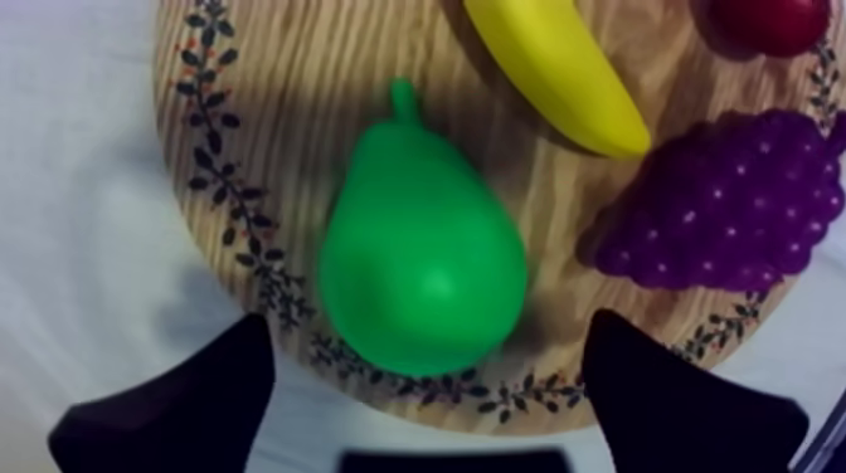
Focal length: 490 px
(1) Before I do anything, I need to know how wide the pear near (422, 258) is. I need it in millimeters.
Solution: 66
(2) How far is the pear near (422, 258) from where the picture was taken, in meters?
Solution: 0.136
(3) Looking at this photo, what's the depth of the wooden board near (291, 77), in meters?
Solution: 0.169
